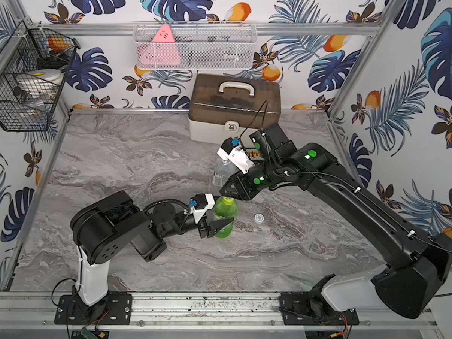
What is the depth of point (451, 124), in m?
0.70
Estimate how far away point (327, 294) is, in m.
0.64
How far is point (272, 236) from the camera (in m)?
0.89
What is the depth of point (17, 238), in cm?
92.7
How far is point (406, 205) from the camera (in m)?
0.85
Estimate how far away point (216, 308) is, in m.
0.77
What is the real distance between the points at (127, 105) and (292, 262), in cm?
90.1
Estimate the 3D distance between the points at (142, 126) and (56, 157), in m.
0.36
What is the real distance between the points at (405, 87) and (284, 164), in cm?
61.5
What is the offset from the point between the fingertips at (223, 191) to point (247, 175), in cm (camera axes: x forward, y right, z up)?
-8.6, 4.5, 5.3
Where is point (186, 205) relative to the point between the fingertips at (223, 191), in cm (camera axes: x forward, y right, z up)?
-4.5, -9.8, -2.6
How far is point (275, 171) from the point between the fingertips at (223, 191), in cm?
20.8
